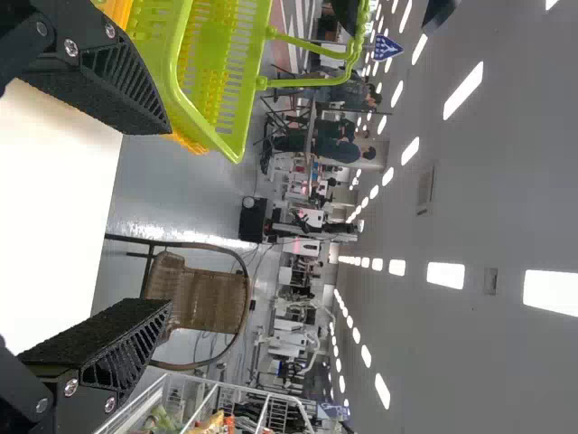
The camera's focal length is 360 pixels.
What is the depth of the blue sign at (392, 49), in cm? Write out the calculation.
Physical size ≈ 46.9 cm
Opposite edges: (375, 47), (403, 51)
Size in pixels = √((403 − 375)² + (51 − 47)²) = 28 px
Distance from the camera = focal length × physical size / size in pixels = 360 × 46.9 / 28 = 603.0 cm
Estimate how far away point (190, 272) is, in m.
1.846
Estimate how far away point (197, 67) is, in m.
0.541
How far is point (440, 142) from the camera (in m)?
5.363
